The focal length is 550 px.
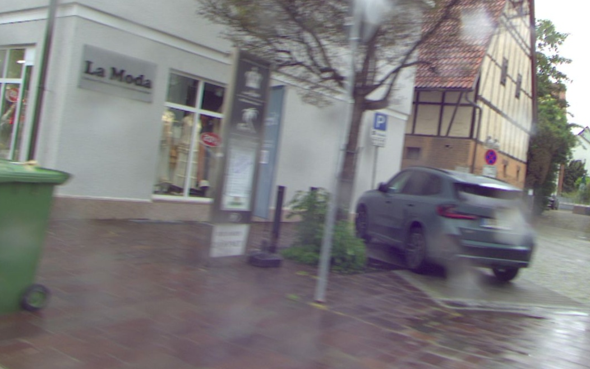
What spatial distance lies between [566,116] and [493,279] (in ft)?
85.1

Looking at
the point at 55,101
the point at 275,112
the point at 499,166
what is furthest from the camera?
the point at 499,166

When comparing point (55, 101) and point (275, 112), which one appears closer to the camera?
point (275, 112)

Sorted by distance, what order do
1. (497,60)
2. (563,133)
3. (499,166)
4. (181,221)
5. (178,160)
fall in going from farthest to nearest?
(563,133) > (499,166) > (497,60) > (178,160) > (181,221)

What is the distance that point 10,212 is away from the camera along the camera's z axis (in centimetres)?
432

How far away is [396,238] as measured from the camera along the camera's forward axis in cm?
936

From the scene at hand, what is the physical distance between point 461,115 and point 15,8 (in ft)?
47.6

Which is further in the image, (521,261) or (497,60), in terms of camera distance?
(497,60)

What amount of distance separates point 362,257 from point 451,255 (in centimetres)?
131

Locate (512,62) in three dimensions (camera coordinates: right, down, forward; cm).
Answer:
(928, -501, 2252)

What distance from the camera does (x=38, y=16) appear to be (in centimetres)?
925

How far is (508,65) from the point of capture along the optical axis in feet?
72.6

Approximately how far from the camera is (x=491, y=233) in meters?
7.82

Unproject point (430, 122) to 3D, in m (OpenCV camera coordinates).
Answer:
(5.12, -2.25, 20.36)

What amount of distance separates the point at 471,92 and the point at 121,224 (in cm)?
1278

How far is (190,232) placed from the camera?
997 centimetres

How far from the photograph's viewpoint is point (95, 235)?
29.2 feet

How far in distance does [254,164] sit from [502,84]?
682 inches

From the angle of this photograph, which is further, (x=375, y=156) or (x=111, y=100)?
(x=375, y=156)

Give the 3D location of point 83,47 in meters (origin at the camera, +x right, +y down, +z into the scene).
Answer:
(-3.09, -1.97, 8.65)

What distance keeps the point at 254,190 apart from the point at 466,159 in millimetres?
13728

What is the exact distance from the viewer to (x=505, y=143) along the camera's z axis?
23.1 m

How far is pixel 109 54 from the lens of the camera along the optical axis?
892 cm
